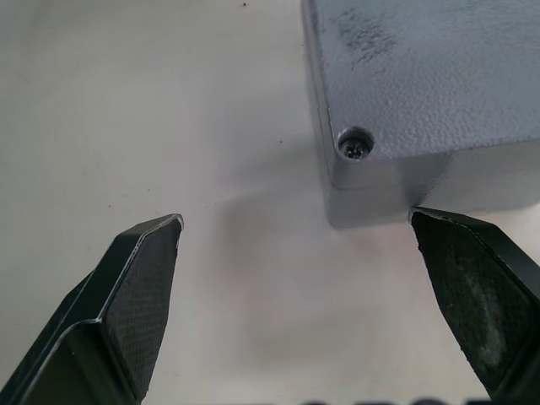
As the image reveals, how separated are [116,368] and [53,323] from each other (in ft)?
0.046

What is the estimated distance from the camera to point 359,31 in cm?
8.5

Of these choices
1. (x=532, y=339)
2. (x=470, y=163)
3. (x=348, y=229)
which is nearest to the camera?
(x=532, y=339)

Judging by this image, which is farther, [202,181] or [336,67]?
[202,181]

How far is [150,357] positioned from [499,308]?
0.074 meters

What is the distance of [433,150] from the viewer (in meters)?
0.073

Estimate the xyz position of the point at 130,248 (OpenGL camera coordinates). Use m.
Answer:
(-0.030, -0.011, -0.070)

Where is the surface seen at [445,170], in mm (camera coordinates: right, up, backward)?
(44, 7, -82)

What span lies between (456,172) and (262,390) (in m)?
0.090

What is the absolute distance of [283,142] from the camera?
142 millimetres

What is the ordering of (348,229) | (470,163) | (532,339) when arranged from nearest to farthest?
(532,339)
(470,163)
(348,229)

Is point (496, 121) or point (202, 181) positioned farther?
point (202, 181)

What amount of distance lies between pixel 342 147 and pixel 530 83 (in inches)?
1.76

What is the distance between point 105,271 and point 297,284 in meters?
0.072

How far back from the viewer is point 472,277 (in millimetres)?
71

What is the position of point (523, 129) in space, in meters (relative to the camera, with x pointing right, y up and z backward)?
(0.055, 0.015, -0.071)

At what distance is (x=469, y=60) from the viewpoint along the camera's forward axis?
0.256 ft

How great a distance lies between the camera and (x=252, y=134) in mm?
145

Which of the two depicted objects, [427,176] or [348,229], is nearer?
[427,176]

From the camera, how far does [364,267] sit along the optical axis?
0.382 feet

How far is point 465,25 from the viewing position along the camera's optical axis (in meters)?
0.081

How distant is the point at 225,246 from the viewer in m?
0.128
